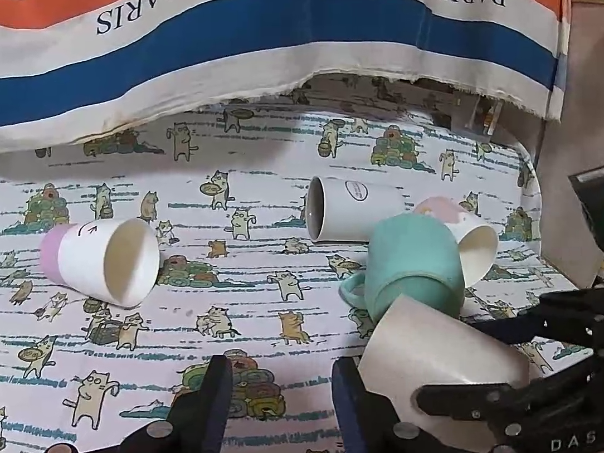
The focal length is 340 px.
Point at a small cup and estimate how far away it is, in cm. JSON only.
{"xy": [123, 248], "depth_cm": 29.9}
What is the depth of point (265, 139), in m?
0.419
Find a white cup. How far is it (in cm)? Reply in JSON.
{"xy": [343, 210], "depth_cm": 38.1}
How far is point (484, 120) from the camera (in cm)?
42.7
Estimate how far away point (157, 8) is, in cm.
26.3
